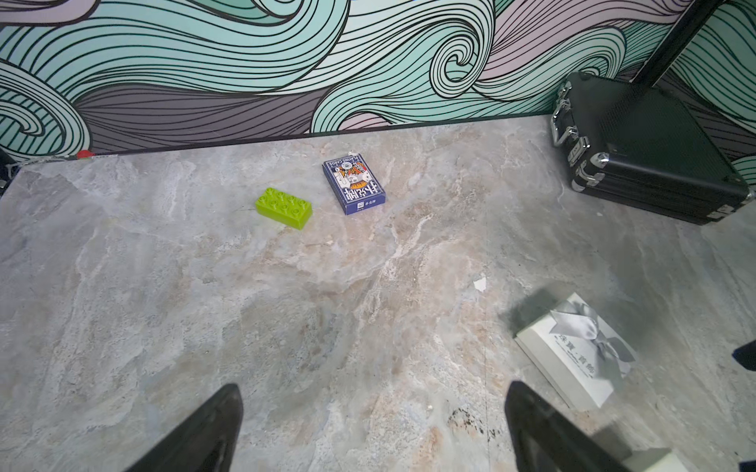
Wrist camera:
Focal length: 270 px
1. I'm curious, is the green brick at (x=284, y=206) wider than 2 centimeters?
yes
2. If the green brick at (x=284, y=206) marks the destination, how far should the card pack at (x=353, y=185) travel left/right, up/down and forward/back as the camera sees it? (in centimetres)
left by 8.5, then down by 3.1, then back by 3.3
